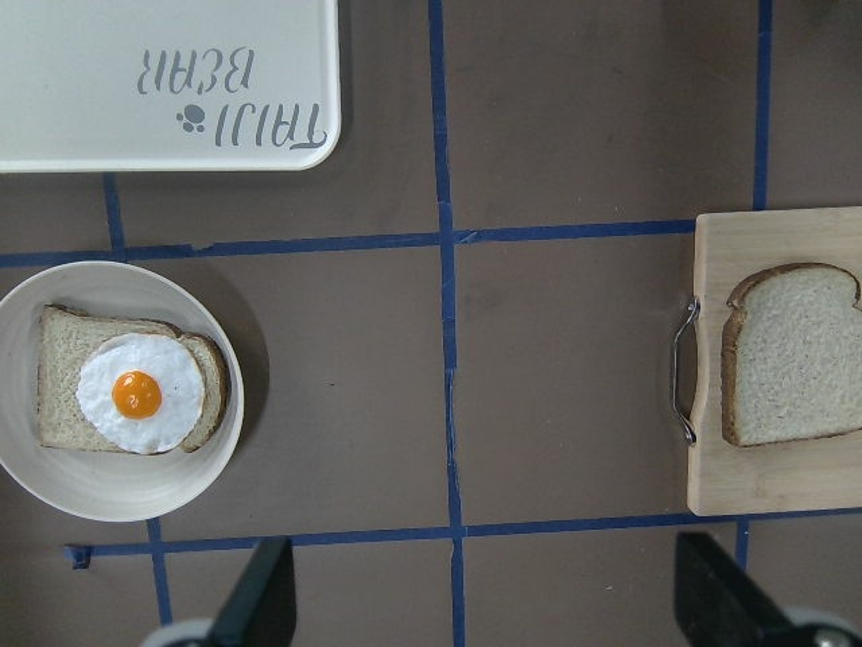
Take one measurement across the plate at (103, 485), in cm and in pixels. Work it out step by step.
Real size ≈ 19.7 cm
Edges: (121, 264), (121, 520)
Apparent size = 520 - 264 = 256 px
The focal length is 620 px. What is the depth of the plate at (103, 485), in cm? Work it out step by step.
Depth = focal length × real size / apparent size = 620 × 19.7 / 256 = 47.7 cm
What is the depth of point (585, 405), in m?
0.494
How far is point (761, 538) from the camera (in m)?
0.518
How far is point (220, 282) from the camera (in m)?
0.470
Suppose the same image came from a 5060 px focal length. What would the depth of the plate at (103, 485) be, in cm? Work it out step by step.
Depth = focal length × real size / apparent size = 5060 × 19.7 / 256 = 389.4 cm
